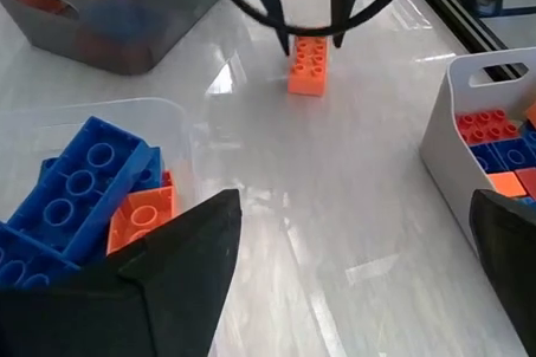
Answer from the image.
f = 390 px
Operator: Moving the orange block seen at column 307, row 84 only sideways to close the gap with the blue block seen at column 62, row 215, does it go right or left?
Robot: left
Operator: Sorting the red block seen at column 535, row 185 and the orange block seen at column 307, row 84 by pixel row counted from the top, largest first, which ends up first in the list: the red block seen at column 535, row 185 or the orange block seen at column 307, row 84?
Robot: the red block
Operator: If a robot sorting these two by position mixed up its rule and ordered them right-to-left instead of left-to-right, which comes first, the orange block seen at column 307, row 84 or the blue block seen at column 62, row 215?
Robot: the orange block
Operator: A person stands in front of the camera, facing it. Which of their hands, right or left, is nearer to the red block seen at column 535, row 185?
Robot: left
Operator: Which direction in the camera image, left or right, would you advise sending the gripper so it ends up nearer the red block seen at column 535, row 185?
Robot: right
